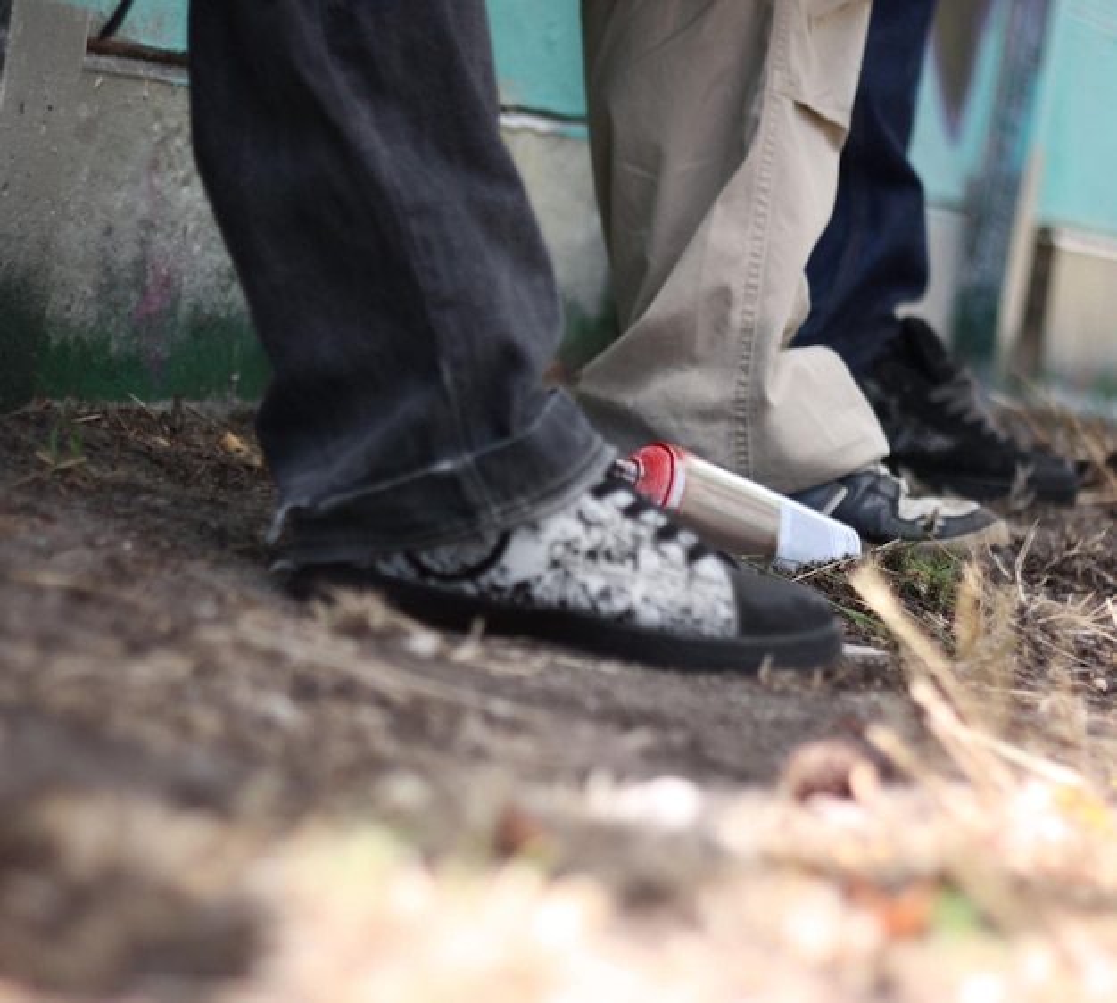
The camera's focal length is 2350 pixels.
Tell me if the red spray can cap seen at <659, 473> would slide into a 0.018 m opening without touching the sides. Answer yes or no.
no
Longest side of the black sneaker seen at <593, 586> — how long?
around 0.29 m
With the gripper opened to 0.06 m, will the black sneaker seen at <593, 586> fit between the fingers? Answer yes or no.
no
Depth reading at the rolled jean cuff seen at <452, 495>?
around 1.19 m
